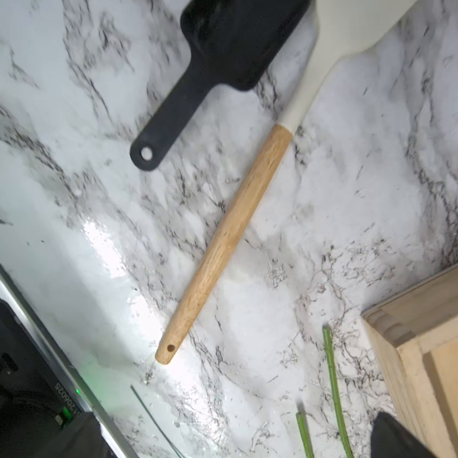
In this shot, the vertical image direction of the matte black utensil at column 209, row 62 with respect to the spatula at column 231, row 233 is up.
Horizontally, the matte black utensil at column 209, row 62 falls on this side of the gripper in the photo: left
